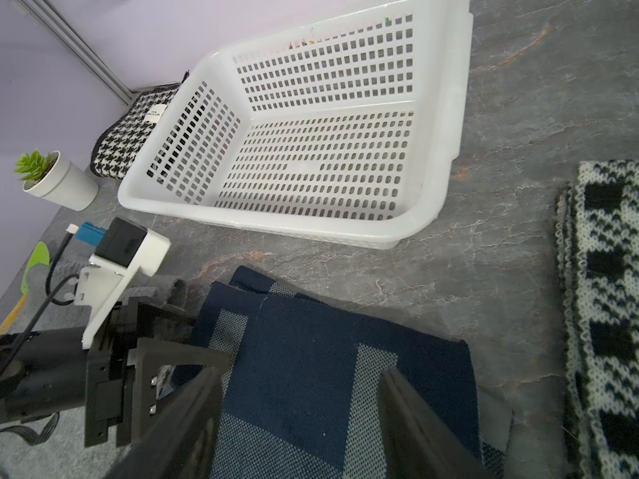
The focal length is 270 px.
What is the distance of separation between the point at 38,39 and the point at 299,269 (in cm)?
76.6

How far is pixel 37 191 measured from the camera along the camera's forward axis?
1.444 ft

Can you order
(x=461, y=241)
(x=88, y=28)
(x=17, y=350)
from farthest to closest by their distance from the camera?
(x=88, y=28)
(x=461, y=241)
(x=17, y=350)

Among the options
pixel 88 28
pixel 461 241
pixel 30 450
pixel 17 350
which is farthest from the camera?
pixel 88 28

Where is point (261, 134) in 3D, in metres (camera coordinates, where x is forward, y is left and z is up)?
(0.408, 0.092, 0.153)

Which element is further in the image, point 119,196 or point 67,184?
point 67,184

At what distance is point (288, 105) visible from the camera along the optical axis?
0.394 metres

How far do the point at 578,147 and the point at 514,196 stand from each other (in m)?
0.071

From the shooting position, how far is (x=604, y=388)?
16.3 cm

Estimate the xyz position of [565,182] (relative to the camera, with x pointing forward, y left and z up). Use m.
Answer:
(0.258, -0.214, 0.047)

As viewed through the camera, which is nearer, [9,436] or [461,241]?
[461,241]

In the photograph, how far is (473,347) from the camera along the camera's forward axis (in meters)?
0.223

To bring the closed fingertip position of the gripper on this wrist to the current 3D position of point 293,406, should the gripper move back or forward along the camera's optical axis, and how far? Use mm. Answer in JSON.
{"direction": "forward", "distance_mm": 124}

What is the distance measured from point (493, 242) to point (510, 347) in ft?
0.269

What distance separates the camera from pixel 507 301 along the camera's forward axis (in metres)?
0.230

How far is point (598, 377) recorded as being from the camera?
0.167m

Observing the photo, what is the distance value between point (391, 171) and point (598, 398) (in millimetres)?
229

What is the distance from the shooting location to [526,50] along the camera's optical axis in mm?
336

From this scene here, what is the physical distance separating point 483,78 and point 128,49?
2.489 ft

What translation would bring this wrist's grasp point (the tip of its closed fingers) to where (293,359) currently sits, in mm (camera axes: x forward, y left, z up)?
(144, 15, -50)

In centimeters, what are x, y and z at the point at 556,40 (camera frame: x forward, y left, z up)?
(33.0, -26.7, 21.2)

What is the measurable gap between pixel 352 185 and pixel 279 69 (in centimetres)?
18.4

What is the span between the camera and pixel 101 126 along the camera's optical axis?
0.640 m

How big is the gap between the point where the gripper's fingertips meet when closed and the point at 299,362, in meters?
0.150

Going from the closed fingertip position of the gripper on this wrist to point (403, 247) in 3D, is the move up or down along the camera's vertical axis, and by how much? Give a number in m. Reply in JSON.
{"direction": "up", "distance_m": 0.042}

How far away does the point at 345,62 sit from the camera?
32.9 cm
